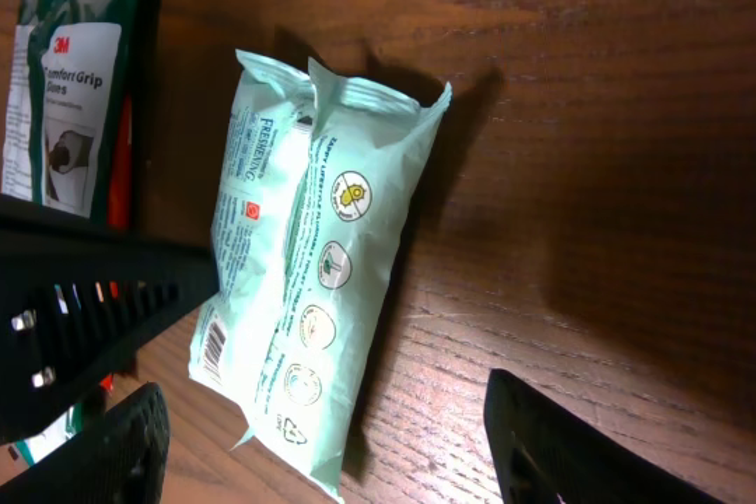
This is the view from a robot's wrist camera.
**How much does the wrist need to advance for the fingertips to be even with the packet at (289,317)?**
Estimated 1.7 inches.

